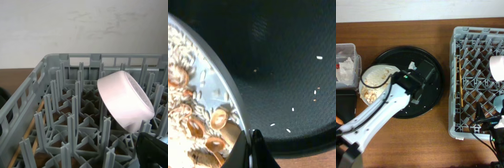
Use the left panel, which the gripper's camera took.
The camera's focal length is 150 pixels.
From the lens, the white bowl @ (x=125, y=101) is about 25.6 cm away.
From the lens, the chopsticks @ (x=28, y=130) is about 29.1 cm away.
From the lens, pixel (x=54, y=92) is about 34.8 cm away.
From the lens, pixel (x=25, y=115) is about 28.8 cm away.
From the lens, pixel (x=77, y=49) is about 60.7 cm away.
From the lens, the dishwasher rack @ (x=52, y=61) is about 46.5 cm away.
